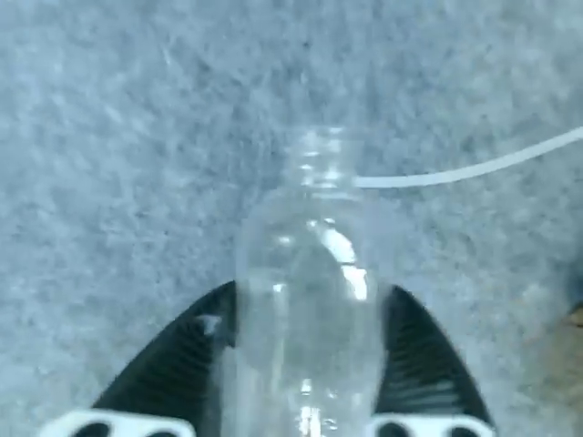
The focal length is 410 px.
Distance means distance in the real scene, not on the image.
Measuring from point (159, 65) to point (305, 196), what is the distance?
57 millimetres

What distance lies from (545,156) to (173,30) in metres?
0.114

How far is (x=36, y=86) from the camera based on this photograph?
4.73 inches

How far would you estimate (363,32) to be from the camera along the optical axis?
0.380 ft

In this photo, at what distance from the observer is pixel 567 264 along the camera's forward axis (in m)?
0.128

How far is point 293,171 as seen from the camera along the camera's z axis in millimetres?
124

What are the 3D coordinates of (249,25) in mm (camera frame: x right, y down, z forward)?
(-15, -55, 116)

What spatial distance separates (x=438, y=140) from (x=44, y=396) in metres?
0.155

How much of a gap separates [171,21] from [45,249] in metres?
0.080

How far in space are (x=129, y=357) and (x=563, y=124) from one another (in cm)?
15.3

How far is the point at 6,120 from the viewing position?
4.82 inches

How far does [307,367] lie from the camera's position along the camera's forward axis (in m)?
0.125

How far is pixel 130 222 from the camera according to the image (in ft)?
0.419

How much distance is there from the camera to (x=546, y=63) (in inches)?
4.59

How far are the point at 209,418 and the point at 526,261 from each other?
4.04 inches

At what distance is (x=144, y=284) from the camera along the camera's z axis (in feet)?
0.432

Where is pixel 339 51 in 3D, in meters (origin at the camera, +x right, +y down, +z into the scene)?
(0.011, -0.048, 0.117)

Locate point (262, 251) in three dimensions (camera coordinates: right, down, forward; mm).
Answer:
(-12, 10, 121)
